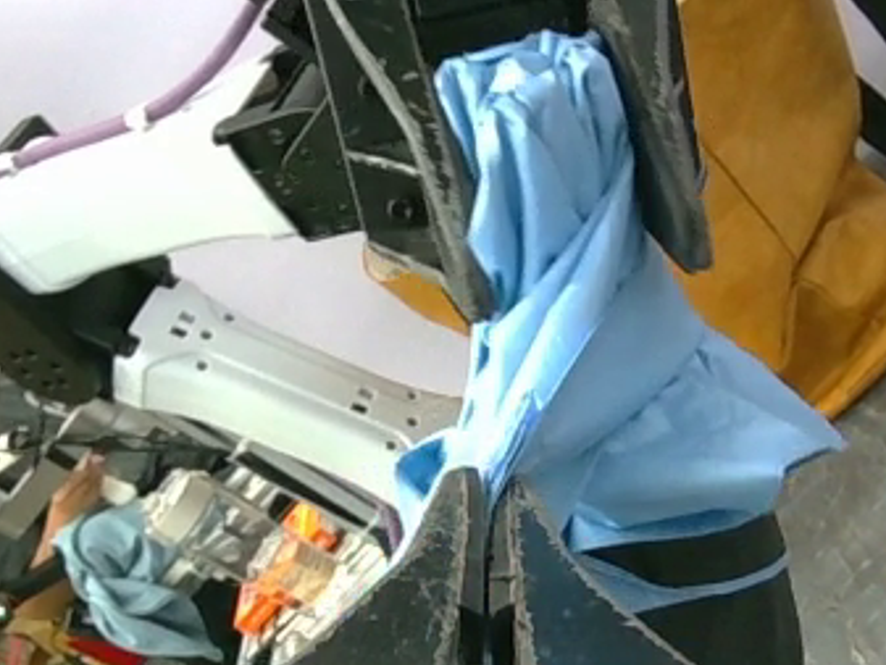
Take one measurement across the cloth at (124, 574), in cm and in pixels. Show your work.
Real size ≈ 22.6 cm
Edge pixels: (93, 512), (165, 655)
Size in the image = √((165 − 93)² + (655 − 512)²) = 160 px
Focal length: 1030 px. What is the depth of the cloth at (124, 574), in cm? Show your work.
Depth = focal length × real size ÷ size in the image = 1030 × 22.6 ÷ 160 = 145.5 cm
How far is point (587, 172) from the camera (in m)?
0.194
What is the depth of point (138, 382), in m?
0.549
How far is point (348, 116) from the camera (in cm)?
24.7
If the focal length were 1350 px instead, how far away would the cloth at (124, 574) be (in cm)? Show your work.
Depth = focal length × real size ÷ size in the image = 1350 × 22.6 ÷ 160 = 190.7 cm
